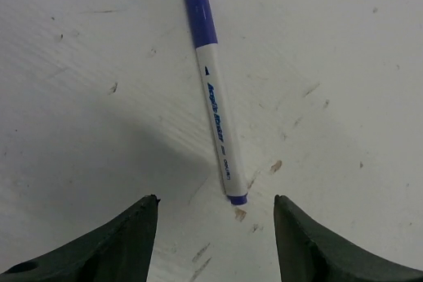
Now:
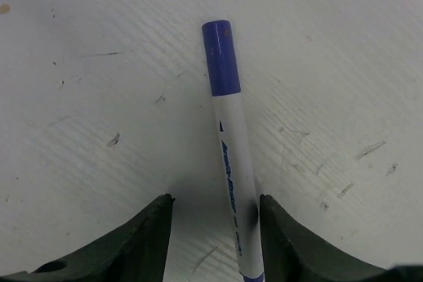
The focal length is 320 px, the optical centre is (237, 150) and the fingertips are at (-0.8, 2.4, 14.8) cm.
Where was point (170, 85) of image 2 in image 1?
[159, 39]
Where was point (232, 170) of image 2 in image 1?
[218, 106]
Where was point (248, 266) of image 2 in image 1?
[235, 187]
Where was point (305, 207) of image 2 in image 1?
[271, 137]
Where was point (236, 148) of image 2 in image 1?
[220, 88]
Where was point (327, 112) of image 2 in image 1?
[279, 62]
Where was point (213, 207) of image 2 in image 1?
[202, 145]
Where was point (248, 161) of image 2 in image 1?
[228, 99]
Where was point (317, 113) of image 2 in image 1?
[272, 62]
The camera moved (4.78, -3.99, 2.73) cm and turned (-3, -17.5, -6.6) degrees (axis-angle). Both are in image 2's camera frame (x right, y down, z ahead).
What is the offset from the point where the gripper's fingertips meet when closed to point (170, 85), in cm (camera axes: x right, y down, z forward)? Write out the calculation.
In image 1: (159, 39)
Lens distortion: small
Corrected for the turn = (159, 39) rotated by (3, 17.5, 6.6) degrees = (272, 20)
Parallax in x = 272 − 170 = 102 px
Pixels from centre = 272 − 237 = 35 px
Depth = (focal length × move right − pixels from centre × move ahead) ÷ parallax = (320 × 4.78 − 35 × 2.73) ÷ 102 = (1529.6 − 95.55) ÷ 102 = 1434.05 ÷ 102 = 14.1 cm
Right of the camera = (x − centre x) × depth ÷ focal length = (170 − 237) × 14.1 ÷ 320 = -3.0 cm
Down from the camera = (y − centre y) × depth ÷ focal length = (85 − 150) × 14.1 ÷ 320 = -2.9 cm
From the fingertips = (right, down, depth) − fingertips = (-3.0, -2.9, 14.1) − (-0.8, 2.4, 14.8) = (-2.2, -5.3, -0.7) cm
Is that point where the fingertips would close? no
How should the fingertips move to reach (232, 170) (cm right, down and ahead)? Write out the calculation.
In image 1: (218, 106)
Lens distortion: small
Corrected for the turn = (218, 106) rotated by (3, 17.5, 6.6) degrees = (324, 91)
Parallax in x = 324 − 232 = 92 px
Pixels from centre = 324 − 237 = 87 px
Depth = (focal length × move right − pixels from centre × move ahead) ÷ parallax = (320 × 4.78 − 87 × 2.73) ÷ 92 = (1529.6 − 237.51) ÷ 92 = 1292.09 ÷ 92 = 14.0 cm
Right of the camera = (x − centre x) × depth ÷ focal length = (232 − 237) × 14.0 ÷ 320 = -0.2 cm
Down from the camera = (y − centre y) × depth ÷ focal length = (170 − 150) × 14.0 ÷ 320 = 0.9 cm
From the fingertips = (right, down, depth) − fingertips = (-0.2, 0.9, 14.0) − (-0.8, 2.4, 14.8) = (0.6, -1.5, -0.8) cm
Is that point where the fingertips would close? maybe
